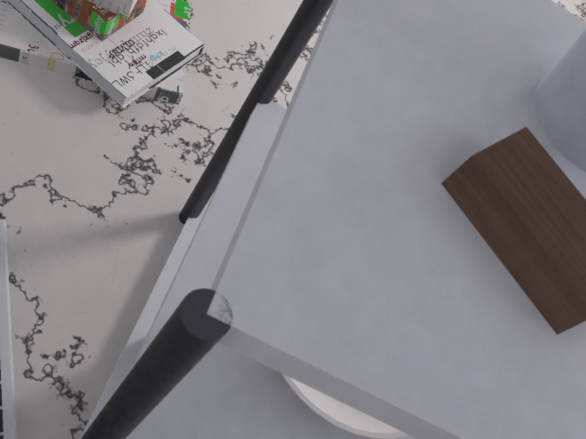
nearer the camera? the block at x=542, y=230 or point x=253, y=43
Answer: The block at x=542, y=230.
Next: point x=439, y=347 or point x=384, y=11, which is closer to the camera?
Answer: Point x=439, y=347.
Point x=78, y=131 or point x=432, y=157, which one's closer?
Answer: Point x=432, y=157.
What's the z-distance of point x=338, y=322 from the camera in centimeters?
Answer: About 23.5 cm.
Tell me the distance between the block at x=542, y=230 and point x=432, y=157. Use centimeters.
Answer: About 5.5 cm.
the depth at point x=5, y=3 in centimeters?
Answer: About 68.6 cm.
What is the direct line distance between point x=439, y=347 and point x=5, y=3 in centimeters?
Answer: About 61.1 cm.
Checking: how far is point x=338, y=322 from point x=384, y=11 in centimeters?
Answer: About 16.7 cm.
